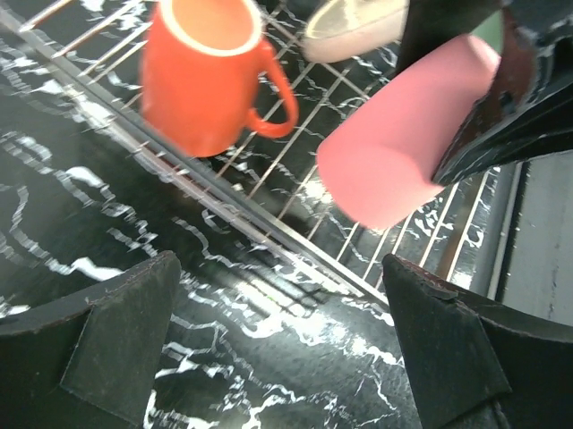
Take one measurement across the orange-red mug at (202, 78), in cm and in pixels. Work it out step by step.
Physical span: about 9.8 cm
Endpoints: (141, 78), (286, 78)
Span in the image = 286 - 141 = 145 px
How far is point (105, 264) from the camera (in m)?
0.259
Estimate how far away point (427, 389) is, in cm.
10.7
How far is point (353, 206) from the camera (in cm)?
20.5
